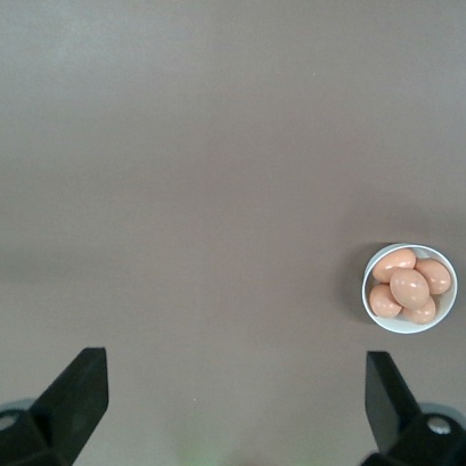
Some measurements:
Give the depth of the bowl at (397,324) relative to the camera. 56.6 centimeters
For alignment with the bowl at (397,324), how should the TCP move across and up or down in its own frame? right 17.8 centimeters; down 14.6 centimeters
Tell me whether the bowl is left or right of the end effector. right
